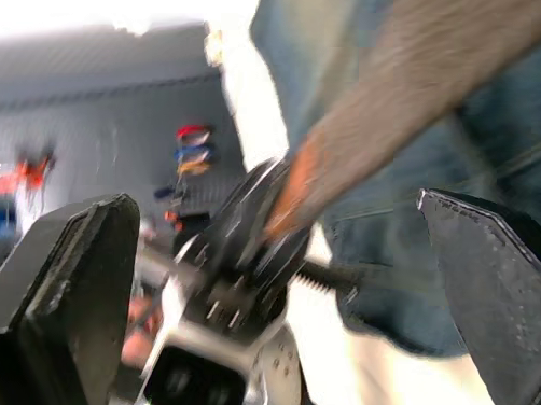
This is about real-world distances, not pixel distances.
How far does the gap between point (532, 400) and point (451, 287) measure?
3.0 centimetres

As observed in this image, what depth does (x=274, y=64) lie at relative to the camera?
0.44 m

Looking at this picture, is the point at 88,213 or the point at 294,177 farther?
the point at 294,177

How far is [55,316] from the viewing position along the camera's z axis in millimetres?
57

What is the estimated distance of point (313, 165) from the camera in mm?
106

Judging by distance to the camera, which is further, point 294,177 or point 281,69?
point 281,69

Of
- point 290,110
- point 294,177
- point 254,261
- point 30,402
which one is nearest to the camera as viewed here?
point 30,402

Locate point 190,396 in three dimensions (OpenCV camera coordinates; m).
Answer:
(-0.030, 0.073, 0.155)

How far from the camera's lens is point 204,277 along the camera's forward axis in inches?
6.43

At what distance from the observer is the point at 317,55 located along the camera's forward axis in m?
0.33

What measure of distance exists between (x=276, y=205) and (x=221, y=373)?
0.08m

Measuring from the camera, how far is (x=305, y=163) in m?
0.11

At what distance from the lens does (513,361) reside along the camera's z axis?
0.231ft

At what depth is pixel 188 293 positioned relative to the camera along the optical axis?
0.17 metres

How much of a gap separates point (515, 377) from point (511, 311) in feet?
0.04

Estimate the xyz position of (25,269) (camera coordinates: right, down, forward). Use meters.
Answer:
(-0.037, 0.010, 0.062)

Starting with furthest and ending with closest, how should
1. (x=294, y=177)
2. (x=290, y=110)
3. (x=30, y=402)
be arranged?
(x=290, y=110)
(x=294, y=177)
(x=30, y=402)

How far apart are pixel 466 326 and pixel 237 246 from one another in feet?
0.27

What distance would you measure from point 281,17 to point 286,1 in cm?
1.9

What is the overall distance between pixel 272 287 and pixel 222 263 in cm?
2.3

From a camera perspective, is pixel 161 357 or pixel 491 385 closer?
pixel 491 385

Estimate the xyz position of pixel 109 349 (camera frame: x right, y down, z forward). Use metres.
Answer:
(-0.029, 0.027, 0.074)

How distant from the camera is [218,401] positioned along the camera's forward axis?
157 millimetres
